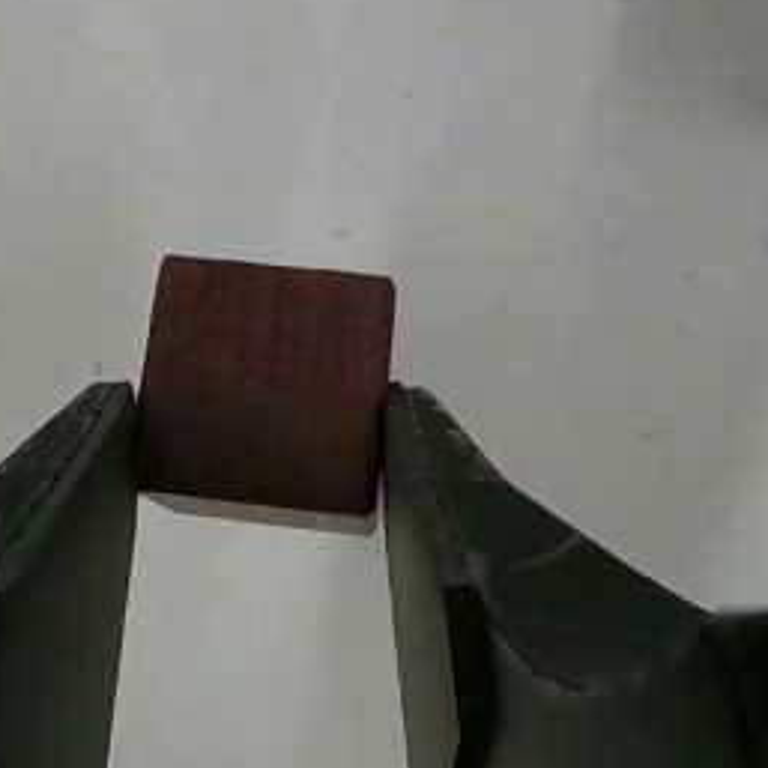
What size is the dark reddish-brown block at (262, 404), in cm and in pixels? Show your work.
Physical size ≈ 3.0 cm
Endpoints: (251, 521), (276, 268)
Size in the image = √((276 − 251)² + (521 − 268)²) = 254 px
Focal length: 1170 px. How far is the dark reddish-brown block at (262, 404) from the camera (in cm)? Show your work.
Depth = focal length × physical size / size in the image = 1170 × 3.0 / 254 = 13.8 cm
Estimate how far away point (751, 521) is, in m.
0.307
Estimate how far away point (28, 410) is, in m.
0.338
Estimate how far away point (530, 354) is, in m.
0.303
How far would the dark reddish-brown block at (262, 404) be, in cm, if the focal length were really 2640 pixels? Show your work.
Depth = focal length × physical size / size in the image = 2640 × 3.0 / 254 = 31.2 cm
